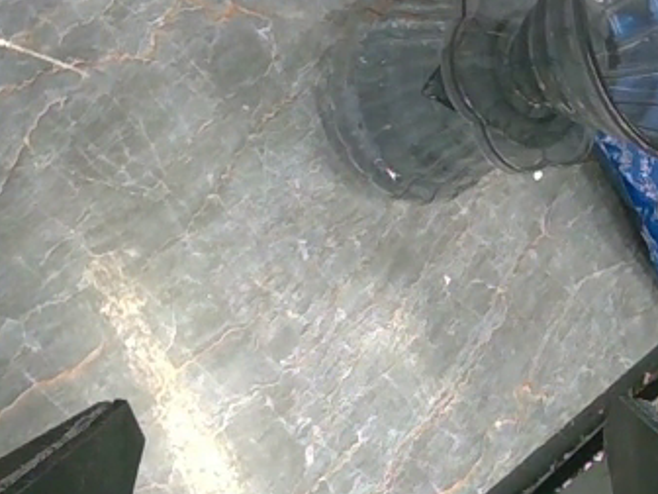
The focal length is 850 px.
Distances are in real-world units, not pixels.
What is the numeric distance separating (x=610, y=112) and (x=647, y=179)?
226mm

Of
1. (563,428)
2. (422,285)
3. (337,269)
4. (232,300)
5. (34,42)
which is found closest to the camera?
(34,42)

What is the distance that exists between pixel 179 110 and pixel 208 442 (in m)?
0.153

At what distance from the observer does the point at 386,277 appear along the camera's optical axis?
45.3cm

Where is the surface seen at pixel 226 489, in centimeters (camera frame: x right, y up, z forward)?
(-4.8, -11.4, 39.5)

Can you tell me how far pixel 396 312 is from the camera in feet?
1.492

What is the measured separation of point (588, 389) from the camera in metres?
0.535

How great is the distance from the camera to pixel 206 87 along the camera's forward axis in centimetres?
40.4

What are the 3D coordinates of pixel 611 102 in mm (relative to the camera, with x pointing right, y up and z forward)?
(104, 52, 308)

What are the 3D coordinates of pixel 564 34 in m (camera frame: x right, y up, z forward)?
(0.087, 0.077, 0.311)

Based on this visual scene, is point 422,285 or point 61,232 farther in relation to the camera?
point 422,285

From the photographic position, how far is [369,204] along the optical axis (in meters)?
0.450

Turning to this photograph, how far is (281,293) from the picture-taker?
417 millimetres

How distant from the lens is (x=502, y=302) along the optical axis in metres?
0.498

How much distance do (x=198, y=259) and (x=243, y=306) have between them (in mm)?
32

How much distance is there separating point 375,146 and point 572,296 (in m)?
0.183

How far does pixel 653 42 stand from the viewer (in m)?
0.349

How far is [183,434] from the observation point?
0.386m

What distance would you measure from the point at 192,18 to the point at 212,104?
40 mm

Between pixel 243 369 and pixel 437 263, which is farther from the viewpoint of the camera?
pixel 437 263

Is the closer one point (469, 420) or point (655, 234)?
point (469, 420)

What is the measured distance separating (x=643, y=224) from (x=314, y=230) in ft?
0.750

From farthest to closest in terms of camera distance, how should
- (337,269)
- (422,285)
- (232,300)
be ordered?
(422,285)
(337,269)
(232,300)
